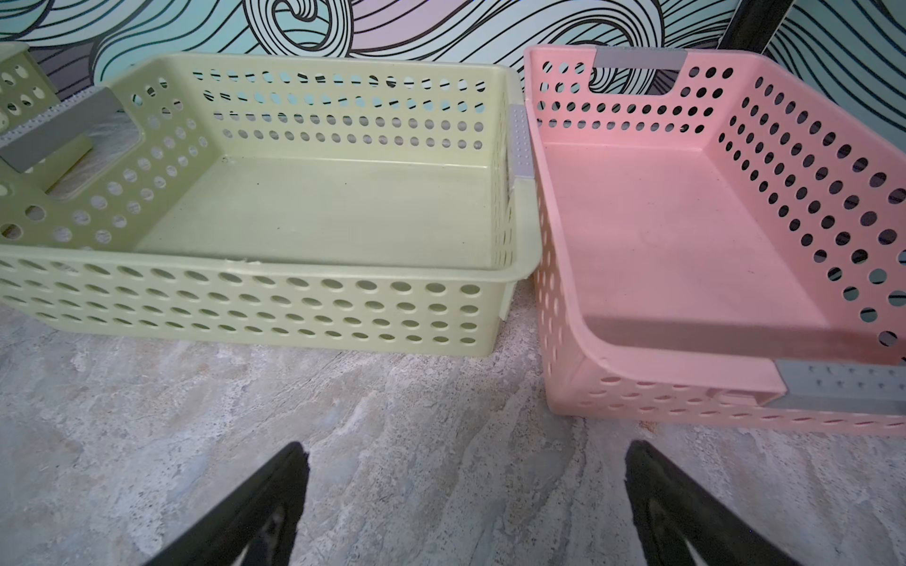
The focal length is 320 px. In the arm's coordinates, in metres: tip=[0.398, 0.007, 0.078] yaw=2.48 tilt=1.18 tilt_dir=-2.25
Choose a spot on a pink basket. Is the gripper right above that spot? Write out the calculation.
Pink basket: pixel (722, 195)
Going straight down, the gripper lands at: (457, 501)
Offset right in the picture ≈ 0.238 m
Offset up in the picture ≈ 0.215 m
Picture right, in the arm's axes = (cos(yaw), sin(yaw)) = (cos(2.48), sin(2.48)) = (-0.789, 0.614)
Picture up, in the arm's axes = (-sin(yaw), cos(yaw)) = (-0.614, -0.789)
Move = offset right × picture right + offset up × picture up = 0.238 × (-0.789, 0.614) + 0.215 × (-0.614, -0.789) = (-0.320, -0.024) m
Goal = tip + move = (0.398, 0.007) + (-0.320, -0.024) = (0.078, -0.017) m
Length of the move = √((-0.320)² + (-0.024)²) = 0.321 m
Lined up (within 0.02 m)? 0.321 ≥ 0.02, so no
